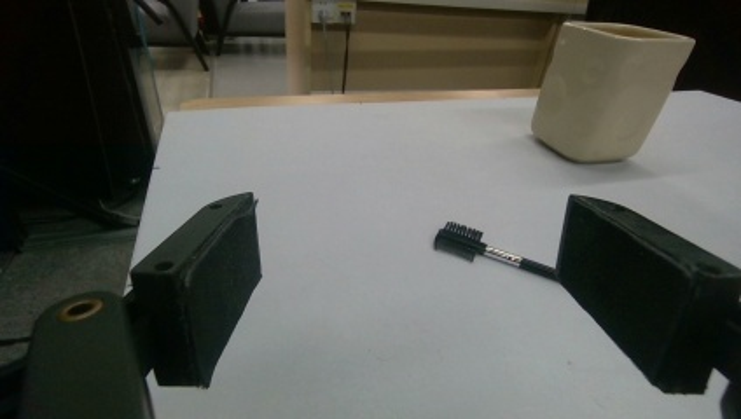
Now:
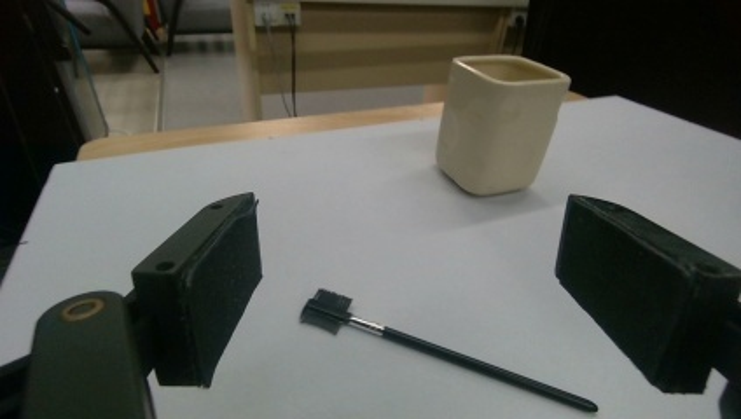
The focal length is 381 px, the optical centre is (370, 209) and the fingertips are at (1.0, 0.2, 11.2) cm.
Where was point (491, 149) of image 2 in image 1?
[604, 111]
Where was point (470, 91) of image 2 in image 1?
[587, 52]
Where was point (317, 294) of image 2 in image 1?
[446, 225]
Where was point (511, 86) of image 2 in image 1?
[638, 42]
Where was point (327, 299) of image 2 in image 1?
[458, 230]
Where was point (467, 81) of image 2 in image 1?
[583, 41]
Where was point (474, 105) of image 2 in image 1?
[589, 67]
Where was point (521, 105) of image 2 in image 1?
[645, 64]
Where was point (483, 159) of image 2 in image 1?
[592, 123]
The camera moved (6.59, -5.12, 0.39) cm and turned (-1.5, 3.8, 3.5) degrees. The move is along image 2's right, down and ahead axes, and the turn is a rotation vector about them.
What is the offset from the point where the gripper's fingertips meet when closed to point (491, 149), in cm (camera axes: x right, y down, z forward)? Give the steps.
Same point in image 1: (604, 111)
Lens distortion: small
Without the rotation = (604, 111) rotated by (1.5, -3.8, -3.5) degrees = (566, 91)
Shift in x = 566 - 491 = 75 px
Pixels from centre = 566 - 370 = 196 px
Depth = (focal length × move right - pixels from centre × move ahead) / shift = (381 × 6.59 - 196 × 0.39) / 75 = (2510.79 - 76.44) / 75 = 2434.35 / 75 = 32.5 cm
Right of the camera = (x - centre x) × depth / focal length = (491 - 370) × 32.5 / 381 = 10.3 cm
Down from the camera = (y - centre y) × depth / focal length = (149 - 209) × 32.5 / 381 = -5.1 cm
From the fingertips = (right, down, depth) - fingertips = (10.3, -5.1, 32.5) - (1.0, 0.2, 11.2) = (9.3, -5.3, 21.3) cm
Is that point where the fingertips would close? no
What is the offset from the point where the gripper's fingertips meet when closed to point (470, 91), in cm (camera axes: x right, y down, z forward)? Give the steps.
Same point in image 1: (587, 52)
Lens distortion: small
Without the rotation = (587, 52) rotated by (1.5, -3.8, -3.5) degrees = (547, 34)
Shift in x = 547 - 470 = 77 px
Pixels from centre = 547 - 370 = 177 px
Depth = (focal length × move right - pixels from centre × move ahead) / shift = (381 × 6.59 - 177 × 0.39) / 77 = (2510.79 - 69.03) / 77 = 2441.76 / 77 = 31.7 cm
Right of the camera = (x - centre x) × depth / focal length = (470 - 370) × 31.7 / 381 = 8.3 cm
Down from the camera = (y - centre y) × depth / focal length = (91 - 209) × 31.7 / 381 = -9.8 cm
From the fingertips = (right, down, depth) - fingertips = (8.3, -9.8, 31.7) - (1.0, 0.2, 11.2) = (7.3, -10.0, 20.5) cm
Is that point where the fingertips would close? no
